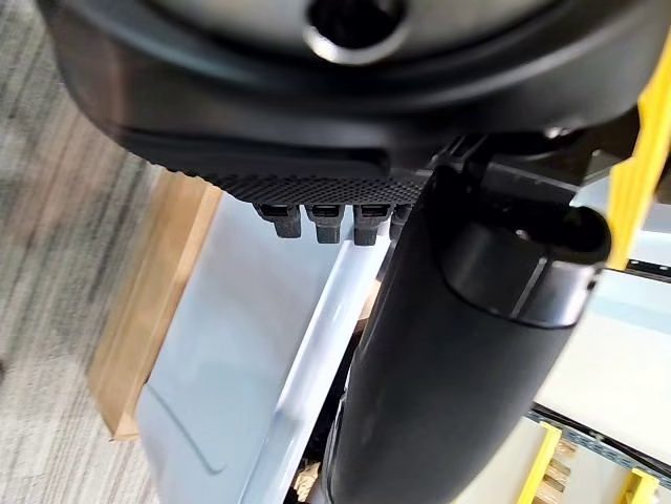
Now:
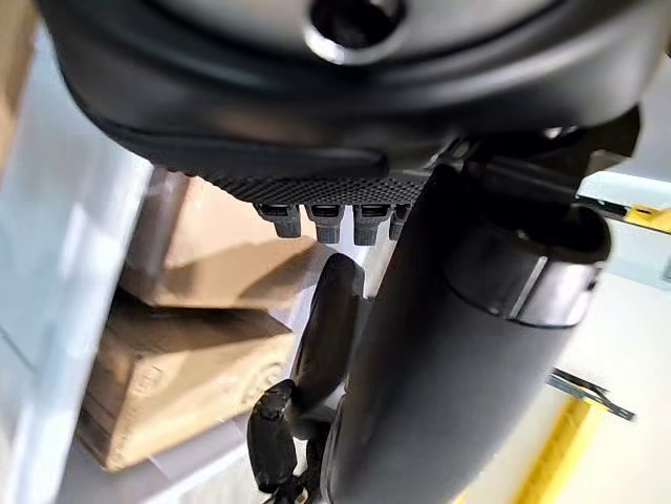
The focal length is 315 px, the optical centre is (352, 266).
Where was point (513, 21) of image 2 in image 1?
on the gripper
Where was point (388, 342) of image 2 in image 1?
on the gripper
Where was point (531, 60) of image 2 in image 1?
on the gripper
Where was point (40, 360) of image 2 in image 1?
[259, 465]
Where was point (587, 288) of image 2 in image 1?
on the gripper
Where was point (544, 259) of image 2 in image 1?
on the gripper
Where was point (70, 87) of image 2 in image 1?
on the gripper
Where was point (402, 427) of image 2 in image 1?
on the gripper
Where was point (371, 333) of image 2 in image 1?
on the gripper
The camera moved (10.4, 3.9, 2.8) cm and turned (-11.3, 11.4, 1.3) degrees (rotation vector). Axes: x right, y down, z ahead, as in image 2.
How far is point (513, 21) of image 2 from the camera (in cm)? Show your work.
Same point in image 1: it moves with the camera, so can't triangulate
Estimated depth ≈ 3.5 cm
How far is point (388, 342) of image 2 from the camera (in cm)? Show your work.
Same point in image 1: it moves with the camera, so can't triangulate
Estimated depth ≈ 6.2 cm
